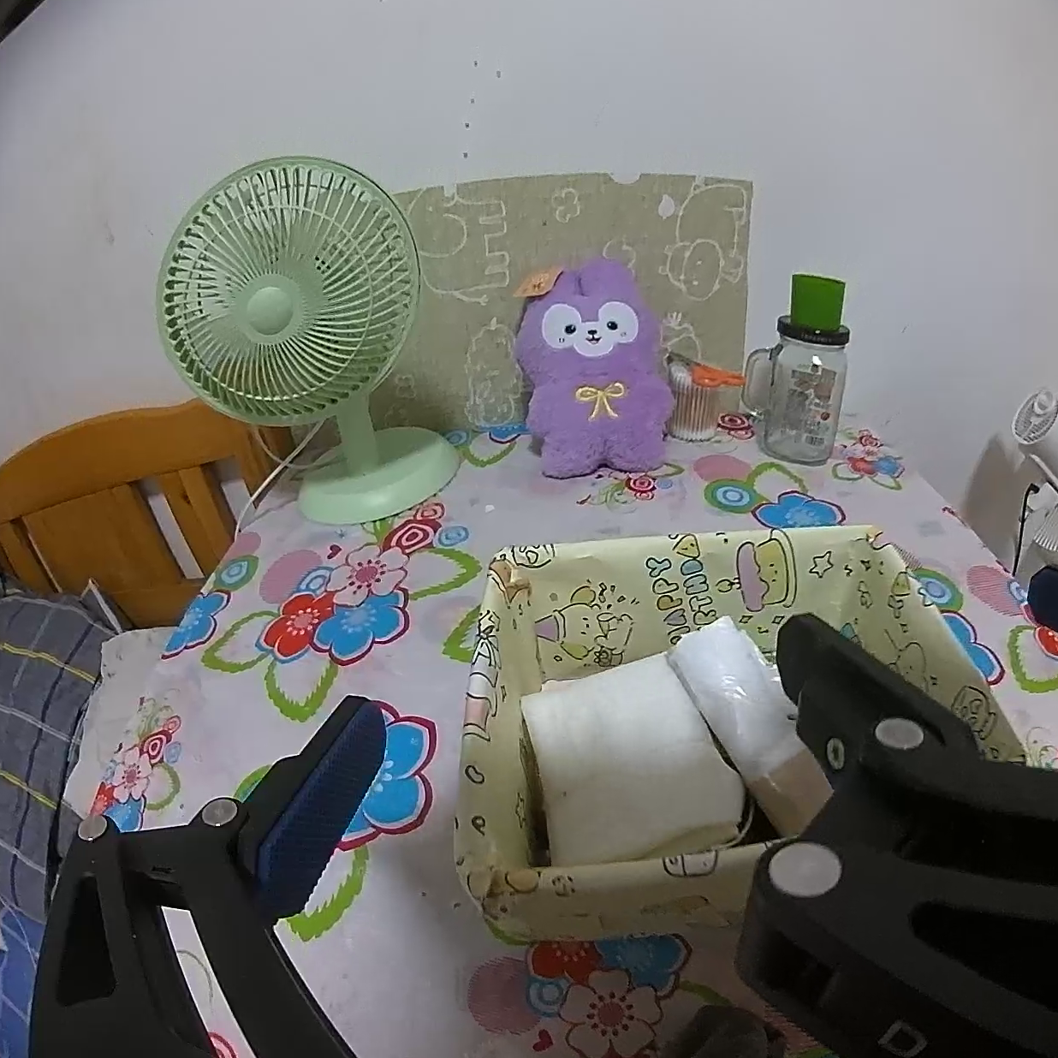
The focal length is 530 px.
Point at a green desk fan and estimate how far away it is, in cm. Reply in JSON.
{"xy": [288, 287], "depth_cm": 27.8}
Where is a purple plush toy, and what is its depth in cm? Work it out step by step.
Location: (587, 345)
Edges: (530, 379), (657, 358)
Span in the image = sqrt((657 - 530)**2 + (379 - 358)**2) = 129 px
Real span ~ 12.1 cm
Distance from the camera = focal length * real span / span in the image = 530 * 12.1 / 129 = 49.7 cm
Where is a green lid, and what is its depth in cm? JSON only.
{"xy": [816, 298], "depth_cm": 41.0}
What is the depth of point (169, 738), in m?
0.246
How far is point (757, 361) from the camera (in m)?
0.515
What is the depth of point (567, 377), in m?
0.455
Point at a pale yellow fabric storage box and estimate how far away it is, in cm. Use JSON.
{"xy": [563, 611], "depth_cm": 25.4}
